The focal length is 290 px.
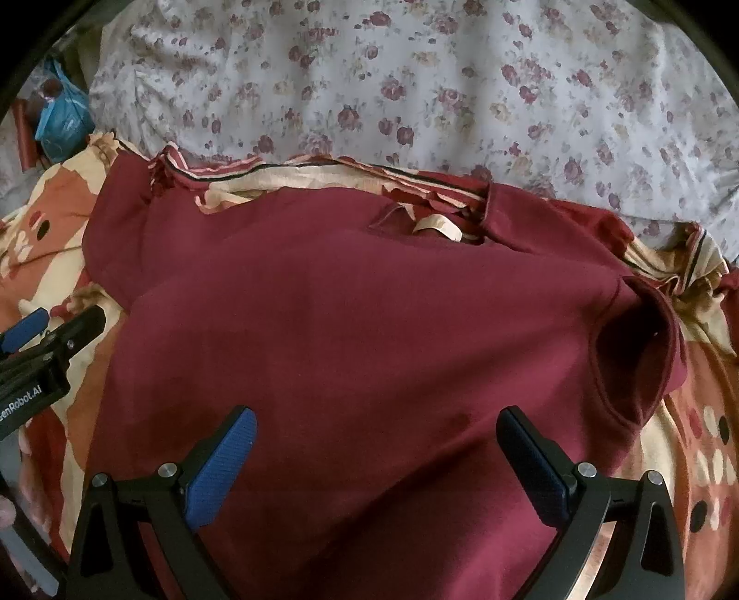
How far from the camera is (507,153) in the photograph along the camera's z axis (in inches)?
9.24

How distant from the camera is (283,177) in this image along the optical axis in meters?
0.27

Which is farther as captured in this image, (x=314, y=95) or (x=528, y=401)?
(x=314, y=95)

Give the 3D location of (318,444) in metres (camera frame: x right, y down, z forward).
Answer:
(-0.026, 0.057, 0.127)

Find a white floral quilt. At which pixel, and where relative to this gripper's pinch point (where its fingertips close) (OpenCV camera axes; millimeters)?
(415, 93), offset (45, -284, 94)

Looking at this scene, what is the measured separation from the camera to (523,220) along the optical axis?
23.5 cm

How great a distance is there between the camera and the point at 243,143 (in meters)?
0.28

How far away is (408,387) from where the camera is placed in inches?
5.44

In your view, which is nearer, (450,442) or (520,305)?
(450,442)

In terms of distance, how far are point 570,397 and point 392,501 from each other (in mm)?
120

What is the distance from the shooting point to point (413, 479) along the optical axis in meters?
0.12

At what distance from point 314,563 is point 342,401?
0.278 feet

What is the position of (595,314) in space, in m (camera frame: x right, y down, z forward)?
(0.154, -0.009, 0.151)

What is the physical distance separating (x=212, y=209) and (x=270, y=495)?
0.30 metres

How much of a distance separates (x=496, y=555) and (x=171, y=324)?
0.758ft

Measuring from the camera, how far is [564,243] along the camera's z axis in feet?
0.72

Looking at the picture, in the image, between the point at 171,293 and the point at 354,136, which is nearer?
the point at 171,293

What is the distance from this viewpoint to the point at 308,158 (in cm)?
28.2

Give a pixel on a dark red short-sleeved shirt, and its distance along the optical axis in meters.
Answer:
(369, 333), 0.150 meters
